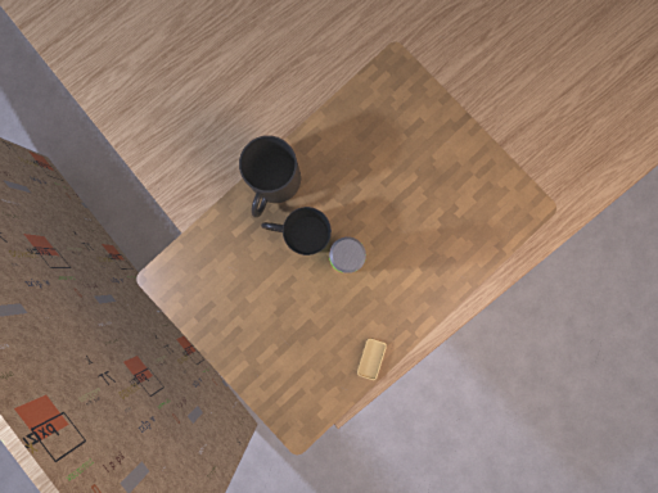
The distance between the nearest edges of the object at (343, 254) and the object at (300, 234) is 0.4 inches.
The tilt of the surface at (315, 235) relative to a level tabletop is 0 deg.
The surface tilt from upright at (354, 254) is 90 deg.
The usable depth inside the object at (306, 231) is 2.9 inches.
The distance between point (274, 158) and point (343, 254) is 9.7 inches.
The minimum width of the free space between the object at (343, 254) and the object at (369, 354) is 4.6 inches.
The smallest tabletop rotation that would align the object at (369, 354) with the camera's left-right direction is 72 deg.
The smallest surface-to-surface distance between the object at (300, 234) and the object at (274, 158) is 0.5 inches.
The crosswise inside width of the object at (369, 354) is 1.2 inches.
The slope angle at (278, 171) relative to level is 0 deg.
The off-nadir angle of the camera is 3 deg.
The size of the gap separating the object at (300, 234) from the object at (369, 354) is 6.7 inches.
